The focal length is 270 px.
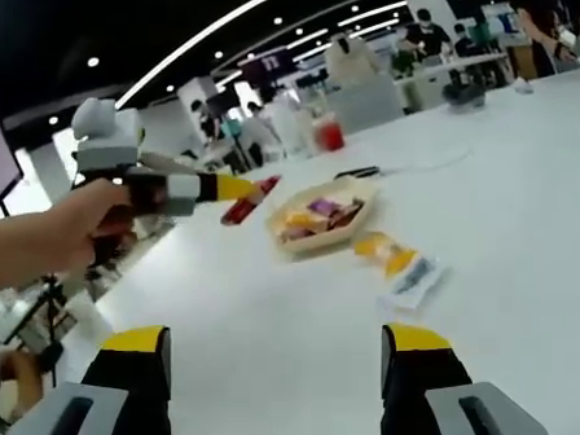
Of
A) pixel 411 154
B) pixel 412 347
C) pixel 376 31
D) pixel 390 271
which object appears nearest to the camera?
pixel 412 347

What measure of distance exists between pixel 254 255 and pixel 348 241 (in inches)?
7.10

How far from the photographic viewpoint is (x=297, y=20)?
4.39m

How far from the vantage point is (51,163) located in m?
3.32

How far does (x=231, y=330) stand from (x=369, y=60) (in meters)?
2.38

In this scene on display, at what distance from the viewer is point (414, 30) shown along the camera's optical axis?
288.0cm

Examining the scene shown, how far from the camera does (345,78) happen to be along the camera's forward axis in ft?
7.02

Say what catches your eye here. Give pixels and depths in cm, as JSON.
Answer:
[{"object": "container", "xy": [295, 238], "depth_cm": 43.9}, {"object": "red packet", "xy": [250, 200], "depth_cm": 29.0}]

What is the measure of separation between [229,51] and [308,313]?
5692 millimetres

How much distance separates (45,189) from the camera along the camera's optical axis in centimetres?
320.4

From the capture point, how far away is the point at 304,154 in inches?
39.53

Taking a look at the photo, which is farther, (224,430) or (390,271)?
(390,271)

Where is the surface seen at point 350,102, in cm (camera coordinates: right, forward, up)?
(38.0, 157.0, 70.5)

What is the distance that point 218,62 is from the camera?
15.889 feet

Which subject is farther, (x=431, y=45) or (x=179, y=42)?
(x=179, y=42)

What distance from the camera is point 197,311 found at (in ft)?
1.31

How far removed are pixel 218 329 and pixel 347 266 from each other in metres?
0.19

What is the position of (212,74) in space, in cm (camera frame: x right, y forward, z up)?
(-152.0, 478.2, 284.3)
